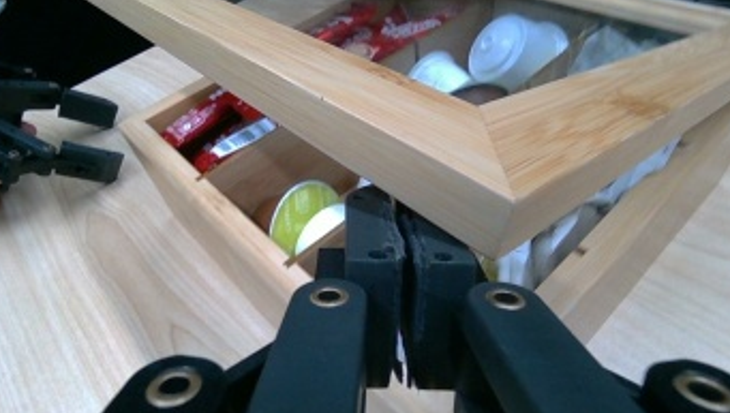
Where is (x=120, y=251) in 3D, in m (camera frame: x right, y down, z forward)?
(-0.154, 0.028, 0.287)

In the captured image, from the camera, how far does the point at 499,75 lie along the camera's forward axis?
0.812ft

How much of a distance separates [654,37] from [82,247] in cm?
34.9

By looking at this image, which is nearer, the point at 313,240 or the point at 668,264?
the point at 313,240

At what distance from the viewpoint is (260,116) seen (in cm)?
23.3

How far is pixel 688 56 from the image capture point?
167 millimetres

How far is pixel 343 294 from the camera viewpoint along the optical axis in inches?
2.85

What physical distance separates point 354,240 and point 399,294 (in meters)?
0.013

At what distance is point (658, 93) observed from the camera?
4.93 inches

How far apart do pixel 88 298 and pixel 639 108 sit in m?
0.283

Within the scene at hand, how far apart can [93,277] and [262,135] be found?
0.149m

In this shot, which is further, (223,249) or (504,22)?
(504,22)

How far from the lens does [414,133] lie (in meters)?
0.088

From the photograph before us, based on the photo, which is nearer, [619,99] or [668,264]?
[619,99]

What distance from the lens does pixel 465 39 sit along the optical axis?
0.930 ft

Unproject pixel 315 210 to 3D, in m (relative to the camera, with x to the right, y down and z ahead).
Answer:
(-0.023, 0.002, 0.213)

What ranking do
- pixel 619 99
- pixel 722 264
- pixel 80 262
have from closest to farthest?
pixel 619 99
pixel 722 264
pixel 80 262

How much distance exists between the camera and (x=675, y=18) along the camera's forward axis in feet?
0.732

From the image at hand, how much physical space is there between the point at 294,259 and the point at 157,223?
0.173 m

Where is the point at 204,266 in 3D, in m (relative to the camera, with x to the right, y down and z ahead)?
(-0.094, 0.035, 0.268)

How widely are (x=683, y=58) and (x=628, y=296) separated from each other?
0.110m

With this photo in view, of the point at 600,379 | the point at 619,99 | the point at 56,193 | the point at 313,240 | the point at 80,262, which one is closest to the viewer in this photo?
the point at 600,379

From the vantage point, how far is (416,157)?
0.085 metres
